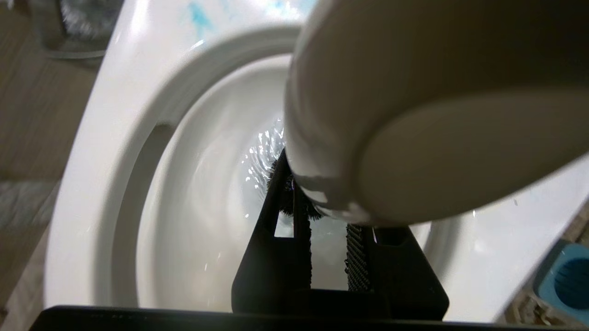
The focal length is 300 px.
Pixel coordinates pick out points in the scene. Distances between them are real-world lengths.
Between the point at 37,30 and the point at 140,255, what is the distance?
0.320 meters

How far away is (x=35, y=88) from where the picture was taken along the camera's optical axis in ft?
1.698

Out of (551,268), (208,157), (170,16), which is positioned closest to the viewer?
(170,16)

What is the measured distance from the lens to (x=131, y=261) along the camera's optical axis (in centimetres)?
29.8

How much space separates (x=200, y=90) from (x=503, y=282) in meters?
0.294

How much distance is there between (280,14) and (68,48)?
32.0 cm

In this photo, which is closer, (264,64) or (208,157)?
(264,64)

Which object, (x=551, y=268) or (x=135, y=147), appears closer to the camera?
(x=135, y=147)

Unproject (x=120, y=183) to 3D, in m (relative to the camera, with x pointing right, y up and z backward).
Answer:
(-0.151, -0.016, -0.254)

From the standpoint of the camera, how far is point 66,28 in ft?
1.254

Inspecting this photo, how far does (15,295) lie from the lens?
28.53 inches

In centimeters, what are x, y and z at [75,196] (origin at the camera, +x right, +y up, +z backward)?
(-18.3, -2.6, -24.3)

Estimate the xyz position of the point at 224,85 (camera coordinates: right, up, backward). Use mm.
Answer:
(-69, 76, -285)

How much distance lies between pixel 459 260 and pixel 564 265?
14.78 inches

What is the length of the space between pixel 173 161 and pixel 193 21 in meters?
0.143

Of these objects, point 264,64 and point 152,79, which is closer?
point 152,79

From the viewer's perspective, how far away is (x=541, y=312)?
0.543 m

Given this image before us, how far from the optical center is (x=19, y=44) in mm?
460

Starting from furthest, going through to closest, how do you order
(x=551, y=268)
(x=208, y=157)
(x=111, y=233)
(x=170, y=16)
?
(x=551, y=268), (x=208, y=157), (x=111, y=233), (x=170, y=16)

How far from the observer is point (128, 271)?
0.962 feet

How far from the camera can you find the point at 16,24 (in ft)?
1.458

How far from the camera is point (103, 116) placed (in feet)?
0.784

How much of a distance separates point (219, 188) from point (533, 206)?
0.311 metres
